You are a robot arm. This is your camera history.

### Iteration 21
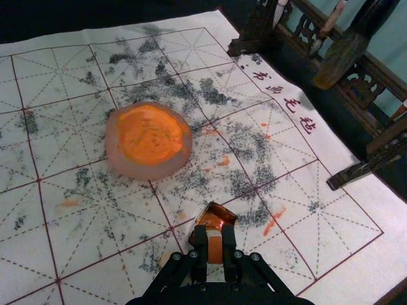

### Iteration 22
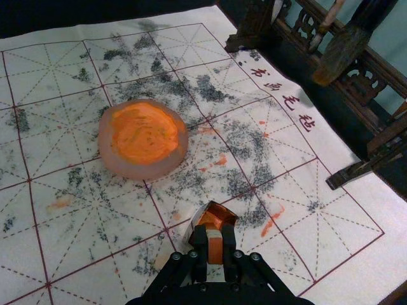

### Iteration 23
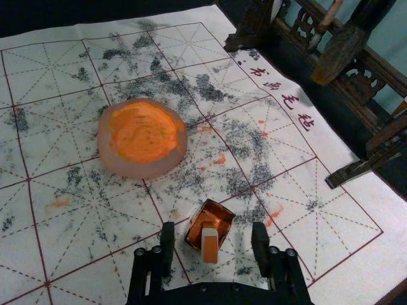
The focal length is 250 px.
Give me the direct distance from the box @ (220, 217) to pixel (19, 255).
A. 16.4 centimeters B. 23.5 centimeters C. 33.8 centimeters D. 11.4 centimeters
A
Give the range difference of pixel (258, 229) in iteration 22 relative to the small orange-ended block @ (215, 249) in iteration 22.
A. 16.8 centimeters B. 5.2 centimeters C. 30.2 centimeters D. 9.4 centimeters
D
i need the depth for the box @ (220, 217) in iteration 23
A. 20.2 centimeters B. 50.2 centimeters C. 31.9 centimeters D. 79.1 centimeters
A
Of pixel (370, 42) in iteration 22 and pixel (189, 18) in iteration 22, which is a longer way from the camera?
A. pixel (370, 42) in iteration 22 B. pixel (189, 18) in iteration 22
B
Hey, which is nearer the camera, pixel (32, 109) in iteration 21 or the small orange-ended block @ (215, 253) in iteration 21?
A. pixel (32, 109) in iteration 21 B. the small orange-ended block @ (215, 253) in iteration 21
B
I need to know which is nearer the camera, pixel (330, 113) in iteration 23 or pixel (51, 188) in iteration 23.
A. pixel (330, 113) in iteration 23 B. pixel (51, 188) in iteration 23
B
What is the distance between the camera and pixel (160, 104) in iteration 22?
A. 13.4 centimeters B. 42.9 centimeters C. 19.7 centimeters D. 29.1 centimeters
D
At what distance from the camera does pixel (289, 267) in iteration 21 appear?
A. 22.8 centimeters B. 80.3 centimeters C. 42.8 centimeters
A
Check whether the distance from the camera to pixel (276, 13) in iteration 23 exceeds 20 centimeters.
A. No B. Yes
B
